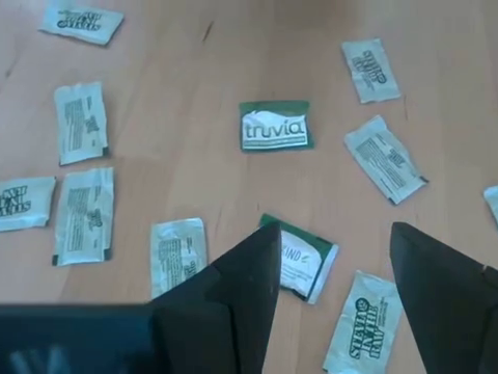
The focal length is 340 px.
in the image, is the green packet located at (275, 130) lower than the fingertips No.
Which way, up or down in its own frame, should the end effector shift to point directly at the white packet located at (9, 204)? Move the gripper down.
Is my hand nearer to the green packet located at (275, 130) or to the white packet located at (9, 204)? The green packet sits closer.
